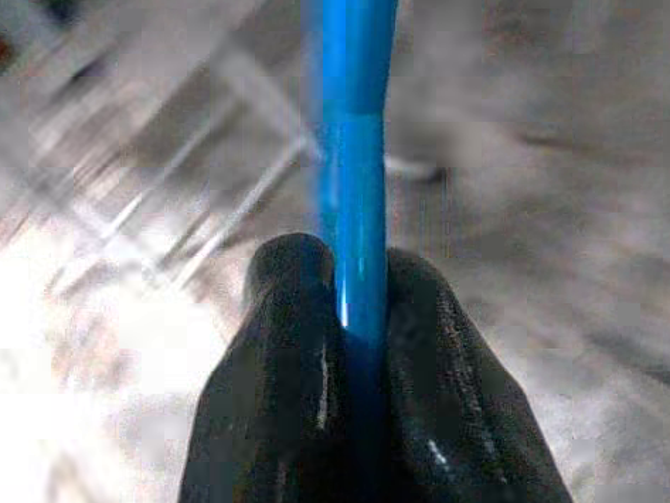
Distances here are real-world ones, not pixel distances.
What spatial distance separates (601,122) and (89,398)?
966mm

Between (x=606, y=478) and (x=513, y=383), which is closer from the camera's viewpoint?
(x=513, y=383)

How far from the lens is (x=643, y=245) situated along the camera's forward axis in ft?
2.736

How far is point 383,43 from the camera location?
74 mm

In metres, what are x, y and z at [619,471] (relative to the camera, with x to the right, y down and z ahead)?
(0.330, 0.255, 0.692)

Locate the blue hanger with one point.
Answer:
[356, 108]

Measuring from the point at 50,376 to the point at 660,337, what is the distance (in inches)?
39.06

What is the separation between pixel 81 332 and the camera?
41.94 inches

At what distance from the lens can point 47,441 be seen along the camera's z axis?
0.959 metres

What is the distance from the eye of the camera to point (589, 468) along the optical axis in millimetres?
703

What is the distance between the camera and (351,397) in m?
0.067

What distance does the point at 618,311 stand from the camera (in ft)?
2.648

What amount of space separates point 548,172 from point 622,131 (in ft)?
0.426

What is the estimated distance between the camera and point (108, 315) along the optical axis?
1.066 m

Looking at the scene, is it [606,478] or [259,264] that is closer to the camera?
[259,264]

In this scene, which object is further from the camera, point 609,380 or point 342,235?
point 609,380

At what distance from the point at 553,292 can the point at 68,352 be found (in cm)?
84.5

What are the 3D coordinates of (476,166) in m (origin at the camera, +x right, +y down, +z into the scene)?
(0.234, -0.142, 0.964)
